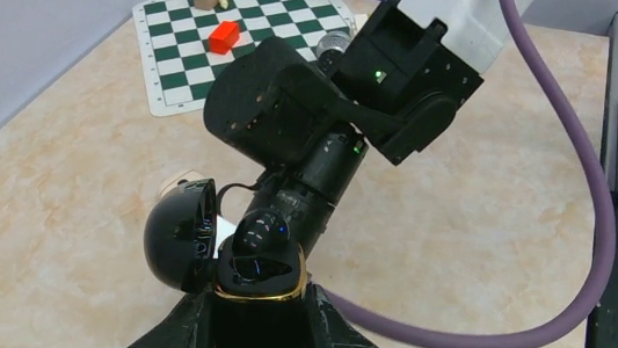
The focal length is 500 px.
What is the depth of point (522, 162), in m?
0.56
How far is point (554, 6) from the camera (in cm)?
76.9
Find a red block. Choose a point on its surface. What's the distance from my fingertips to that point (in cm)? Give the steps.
Where the fingertips would meet: pixel (258, 297), depth ≈ 14.9 cm
Red block: pixel (224, 35), depth ≈ 73.1 cm
Forward = object depth - fingertip depth = 73.1 - 14.9 = 58.2 cm
Right of the fingertips ≈ -5.0 cm
Down from the fingertips ≈ -30.7 cm
Total distance = √(forward² + right² + down²) = √(58.2² + (-5.0)² + (-30.7)²) = 66.0 cm
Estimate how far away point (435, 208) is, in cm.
52.7
